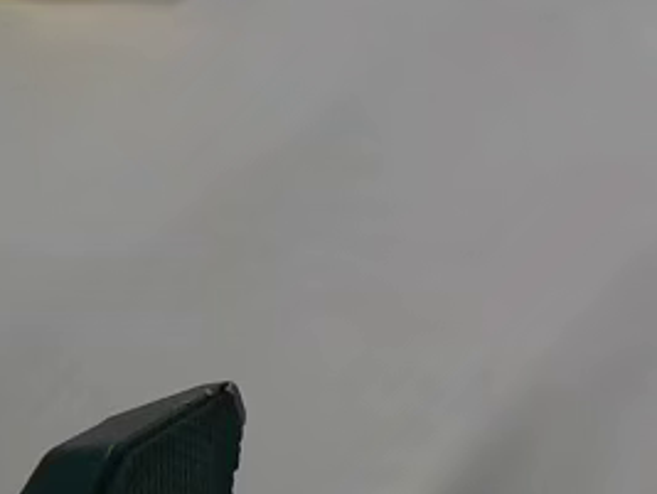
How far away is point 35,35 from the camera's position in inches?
10.93

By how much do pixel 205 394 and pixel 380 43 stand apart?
154mm

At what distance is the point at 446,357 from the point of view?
0.584 ft

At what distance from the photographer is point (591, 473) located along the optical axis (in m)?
0.155

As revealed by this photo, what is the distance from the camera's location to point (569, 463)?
0.158 metres

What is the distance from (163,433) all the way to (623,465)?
0.315ft

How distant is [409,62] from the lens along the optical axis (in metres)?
0.228

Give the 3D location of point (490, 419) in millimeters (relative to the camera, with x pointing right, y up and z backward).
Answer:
(29, -30, -168)

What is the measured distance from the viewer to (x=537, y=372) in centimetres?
17.0

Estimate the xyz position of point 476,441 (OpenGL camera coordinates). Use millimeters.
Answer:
(26, -34, -166)

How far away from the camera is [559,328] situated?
174 mm

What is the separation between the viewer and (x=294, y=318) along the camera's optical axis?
0.638 ft

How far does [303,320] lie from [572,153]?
0.211ft

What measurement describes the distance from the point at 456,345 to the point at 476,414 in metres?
0.015

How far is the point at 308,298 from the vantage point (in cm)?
19.6

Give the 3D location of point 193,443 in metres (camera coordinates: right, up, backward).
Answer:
(-0.012, -0.018, -0.091)
